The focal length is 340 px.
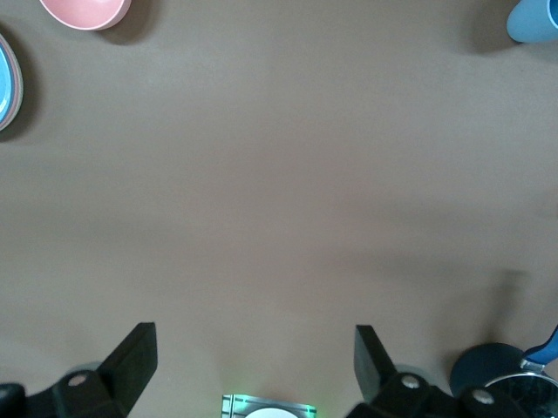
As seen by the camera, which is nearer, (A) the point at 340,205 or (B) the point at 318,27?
(B) the point at 318,27

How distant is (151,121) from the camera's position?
0.554 metres

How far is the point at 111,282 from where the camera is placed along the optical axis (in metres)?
0.639

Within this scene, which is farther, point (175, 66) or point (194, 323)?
point (194, 323)

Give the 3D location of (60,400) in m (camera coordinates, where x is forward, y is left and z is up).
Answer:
(0.097, 0.064, -0.055)

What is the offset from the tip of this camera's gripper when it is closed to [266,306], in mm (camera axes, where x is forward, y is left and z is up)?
(465, 17, -119)

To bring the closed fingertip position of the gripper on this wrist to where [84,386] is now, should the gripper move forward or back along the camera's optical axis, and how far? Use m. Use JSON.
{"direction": "back", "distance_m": 0.061}

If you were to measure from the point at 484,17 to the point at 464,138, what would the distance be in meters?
0.171

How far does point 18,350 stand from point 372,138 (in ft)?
2.686

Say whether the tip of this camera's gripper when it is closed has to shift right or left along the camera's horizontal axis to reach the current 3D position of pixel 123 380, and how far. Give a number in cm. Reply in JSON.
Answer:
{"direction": "left", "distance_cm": 4.5}

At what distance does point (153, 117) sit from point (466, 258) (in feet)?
1.906

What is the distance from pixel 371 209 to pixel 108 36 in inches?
19.91

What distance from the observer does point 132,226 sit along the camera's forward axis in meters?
0.606

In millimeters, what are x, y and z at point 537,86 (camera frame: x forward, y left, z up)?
(503, -386, 187)

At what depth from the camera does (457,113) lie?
1.706 feet

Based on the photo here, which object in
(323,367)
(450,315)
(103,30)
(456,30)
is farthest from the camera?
(323,367)

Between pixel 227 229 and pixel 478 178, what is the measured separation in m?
0.426

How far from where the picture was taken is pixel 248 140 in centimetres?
55.1

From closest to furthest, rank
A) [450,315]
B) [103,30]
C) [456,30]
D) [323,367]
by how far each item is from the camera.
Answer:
[456,30] → [103,30] → [450,315] → [323,367]

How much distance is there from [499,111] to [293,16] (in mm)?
347

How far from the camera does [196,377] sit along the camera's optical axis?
26.88 inches

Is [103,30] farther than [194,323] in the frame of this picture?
No

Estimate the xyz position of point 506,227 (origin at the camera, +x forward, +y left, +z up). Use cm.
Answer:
(56.1, -37.7, -2.9)

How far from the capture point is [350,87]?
1.708ft

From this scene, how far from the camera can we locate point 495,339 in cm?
61.5

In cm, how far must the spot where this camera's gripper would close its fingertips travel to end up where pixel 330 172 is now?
42.1

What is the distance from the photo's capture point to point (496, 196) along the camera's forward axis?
548 millimetres
